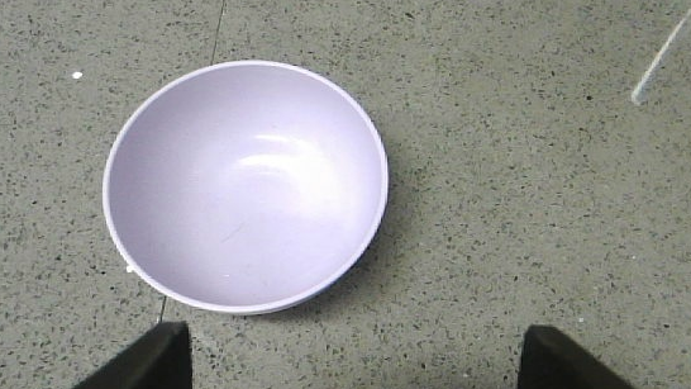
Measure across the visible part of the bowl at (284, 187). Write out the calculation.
Real size: about 13.4 cm
Edge pixels: (103, 187), (386, 187)
Size in pixels = 386 - 103 = 283 px
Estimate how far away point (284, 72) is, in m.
0.33
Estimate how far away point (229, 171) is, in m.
0.35
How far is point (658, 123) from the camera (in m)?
0.39
